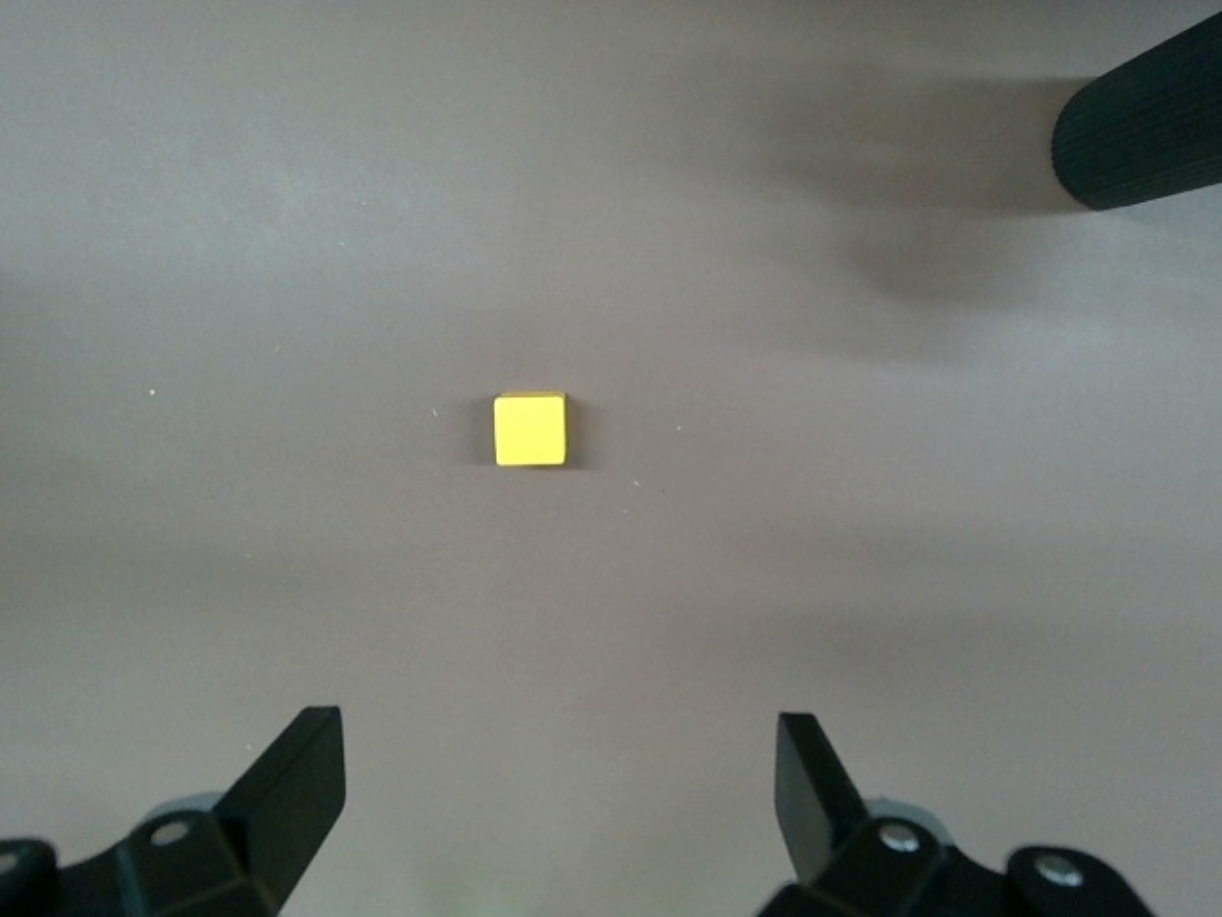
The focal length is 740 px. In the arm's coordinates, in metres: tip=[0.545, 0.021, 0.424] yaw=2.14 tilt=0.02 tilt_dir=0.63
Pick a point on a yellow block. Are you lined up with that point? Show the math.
Yellow block: at (527, 419)
Spot straight below the gripper: (596, 460)
Error right in the picture ~ -0.048 m
Error up in the picture ~ 0.038 m
Picture right, in the arm's axes = (cos(yaw), sin(yaw)) = (cos(2.14), sin(2.14)) = (-0.539, 0.842)
Picture up, in the arm's axes = (-sin(yaw), cos(yaw)) = (-0.842, -0.539)
Move = error right * picture right + error up * picture up = -0.048 * (-0.539, 0.842) + 0.038 * (-0.842, -0.539) = (-0.006, -0.061) m
New position = tip + move = (0.545, 0.021) + (-0.006, -0.061) = (0.539, -0.040) m
Distance to move = sqrt((-0.006)**2 + (-0.061)**2) = 0.061 m
Lined up (within 0.02 m)? 0.061 >= 0.02, so no
